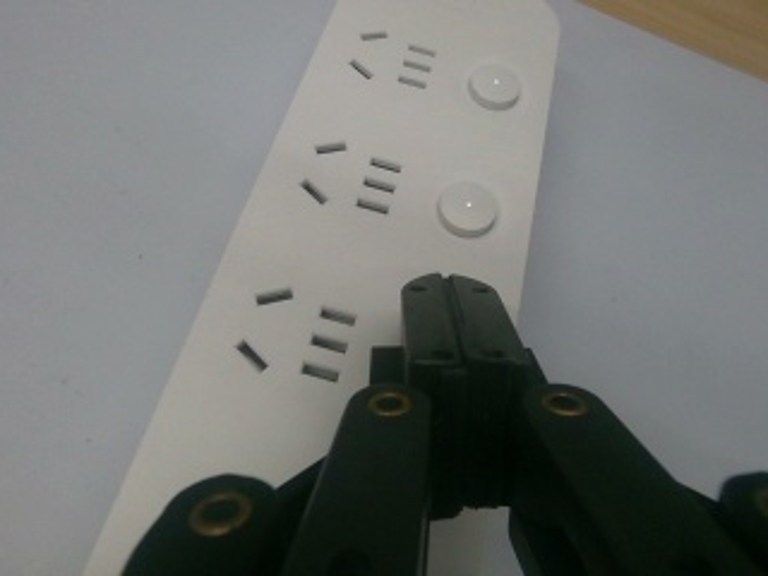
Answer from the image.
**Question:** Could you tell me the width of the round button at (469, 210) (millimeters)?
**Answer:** About 14 mm.

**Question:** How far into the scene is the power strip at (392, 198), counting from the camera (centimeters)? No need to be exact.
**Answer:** About 13 cm.

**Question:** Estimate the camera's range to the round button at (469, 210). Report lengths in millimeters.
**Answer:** About 126 mm.

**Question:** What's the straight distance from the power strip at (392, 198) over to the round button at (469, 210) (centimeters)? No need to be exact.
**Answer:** About 2 cm.

